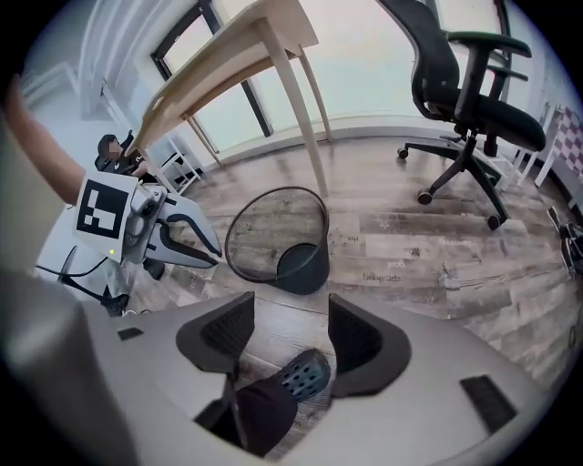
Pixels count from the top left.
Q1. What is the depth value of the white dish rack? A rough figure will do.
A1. I don't see the white dish rack anywhere in the frame.

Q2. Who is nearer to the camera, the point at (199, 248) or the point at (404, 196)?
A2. The point at (404, 196)

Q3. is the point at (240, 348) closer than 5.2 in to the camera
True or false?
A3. True

